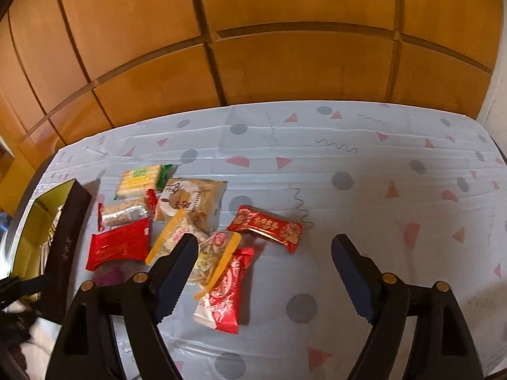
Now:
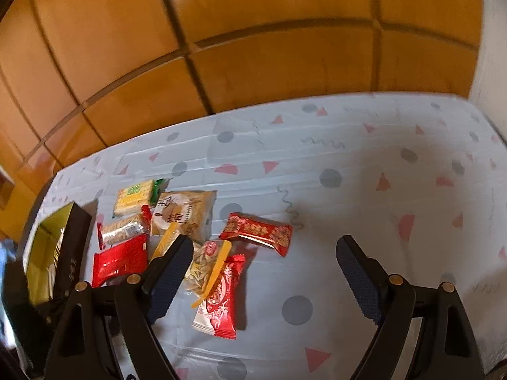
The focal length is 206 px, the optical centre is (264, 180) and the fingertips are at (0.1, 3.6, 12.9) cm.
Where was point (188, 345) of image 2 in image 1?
[186, 337]
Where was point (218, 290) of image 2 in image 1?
[223, 283]
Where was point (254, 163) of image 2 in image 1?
[266, 157]
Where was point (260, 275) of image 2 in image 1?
[267, 270]
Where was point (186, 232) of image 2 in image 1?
[193, 221]
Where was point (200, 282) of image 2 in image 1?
[205, 273]
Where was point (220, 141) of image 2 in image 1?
[233, 132]
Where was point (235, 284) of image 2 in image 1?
[241, 277]
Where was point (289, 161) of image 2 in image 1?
[302, 159]
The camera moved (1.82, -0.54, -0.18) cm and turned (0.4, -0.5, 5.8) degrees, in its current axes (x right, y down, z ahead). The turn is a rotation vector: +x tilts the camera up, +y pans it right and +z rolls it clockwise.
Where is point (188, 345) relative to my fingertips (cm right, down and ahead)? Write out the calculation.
In image 1: (186, 337)
Lens distortion: too large to triangulate
Estimated depth ~ 15.2 cm
Right of the camera ~ -8.0 cm
Down from the camera ~ 17.3 cm
Offset = (right, down, depth) - fingertips = (-8.0, 17.3, 15.2) - (0.1, 3.6, 12.9) = (-8.1, 13.7, 2.3) cm
Between the fingers? no
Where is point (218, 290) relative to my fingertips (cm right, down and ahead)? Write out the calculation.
In image 1: (223, 283)
Lens distortion: too large to triangulate
Estimated depth ~ 17.7 cm
Right of the camera ~ -4.5 cm
Down from the camera ~ 10.8 cm
Offset = (right, down, depth) - fingertips = (-4.5, 10.8, 17.7) - (0.1, 3.6, 12.9) = (-4.6, 7.2, 4.8) cm
Between the fingers? no
